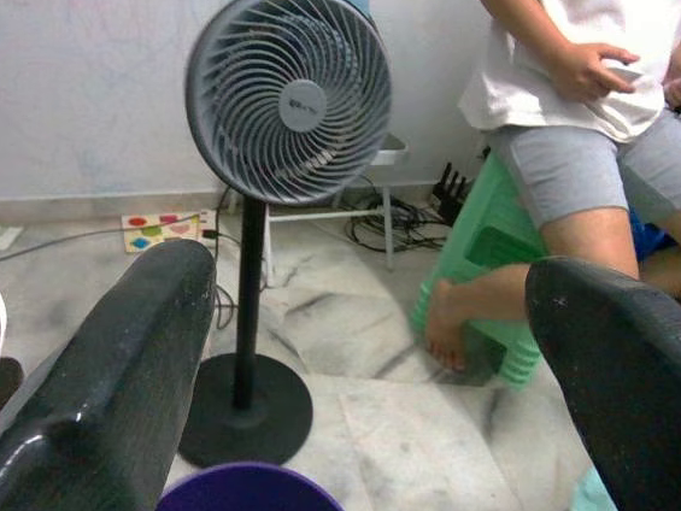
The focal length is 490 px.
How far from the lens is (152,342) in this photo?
67 millimetres

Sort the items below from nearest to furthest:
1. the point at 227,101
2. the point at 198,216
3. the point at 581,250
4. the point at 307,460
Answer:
the point at 227,101, the point at 581,250, the point at 307,460, the point at 198,216

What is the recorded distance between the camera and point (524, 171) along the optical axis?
3.017 feet

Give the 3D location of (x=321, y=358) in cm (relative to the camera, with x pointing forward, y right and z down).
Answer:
(114.0, -4.3, 23.7)

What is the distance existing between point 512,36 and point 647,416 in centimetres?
99.7

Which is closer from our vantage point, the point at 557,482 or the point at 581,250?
the point at 581,250

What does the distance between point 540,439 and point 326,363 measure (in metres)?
0.487

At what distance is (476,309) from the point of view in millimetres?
1011

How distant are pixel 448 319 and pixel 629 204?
0.457m

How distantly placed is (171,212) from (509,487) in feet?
3.869

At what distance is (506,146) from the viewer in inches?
37.74

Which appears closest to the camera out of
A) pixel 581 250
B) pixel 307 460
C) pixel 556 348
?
pixel 556 348

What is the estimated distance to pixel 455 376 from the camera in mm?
1159

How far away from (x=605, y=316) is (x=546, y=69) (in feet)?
3.103

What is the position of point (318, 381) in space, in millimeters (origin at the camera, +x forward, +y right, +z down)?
(1085, -46, 276)

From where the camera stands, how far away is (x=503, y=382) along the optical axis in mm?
1166

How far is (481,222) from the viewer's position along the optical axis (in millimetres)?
1110

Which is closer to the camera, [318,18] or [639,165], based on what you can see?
[318,18]

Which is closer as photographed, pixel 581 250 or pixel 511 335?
pixel 581 250

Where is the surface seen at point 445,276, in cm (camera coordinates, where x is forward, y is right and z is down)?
(119.5, 25.6, 5.1)

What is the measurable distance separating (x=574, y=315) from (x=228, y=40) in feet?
1.708

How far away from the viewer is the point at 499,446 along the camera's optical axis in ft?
3.345

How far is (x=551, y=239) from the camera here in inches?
34.57
